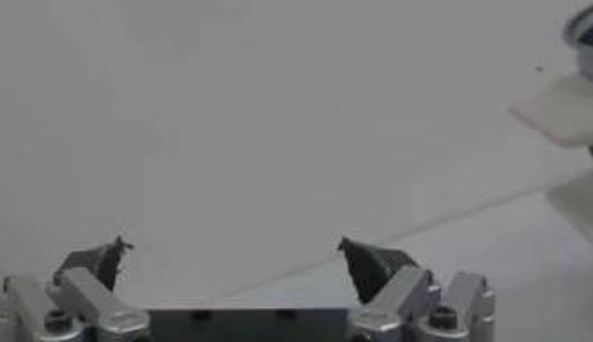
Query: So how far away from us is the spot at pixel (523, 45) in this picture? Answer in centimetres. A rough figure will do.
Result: That's 65 centimetres.
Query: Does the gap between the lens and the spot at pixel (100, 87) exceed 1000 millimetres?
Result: no
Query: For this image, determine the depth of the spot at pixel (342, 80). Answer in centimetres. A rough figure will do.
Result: I'd say 63 centimetres.
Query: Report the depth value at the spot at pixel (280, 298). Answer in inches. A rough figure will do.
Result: It's roughly 25 inches from the lens.
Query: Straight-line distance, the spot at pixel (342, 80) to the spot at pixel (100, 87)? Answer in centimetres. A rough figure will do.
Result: I'd say 26 centimetres.
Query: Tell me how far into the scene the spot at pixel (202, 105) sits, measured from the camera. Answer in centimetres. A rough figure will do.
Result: Approximately 61 centimetres.
